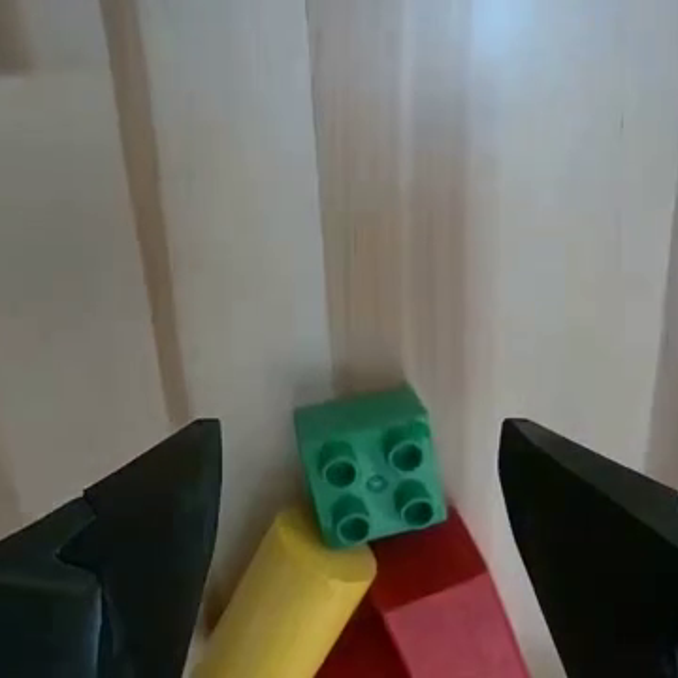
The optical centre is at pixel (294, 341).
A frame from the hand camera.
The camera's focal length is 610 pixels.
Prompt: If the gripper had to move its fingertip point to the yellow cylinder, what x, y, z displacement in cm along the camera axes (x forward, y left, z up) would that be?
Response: (4.7, 1.5, -4.6)

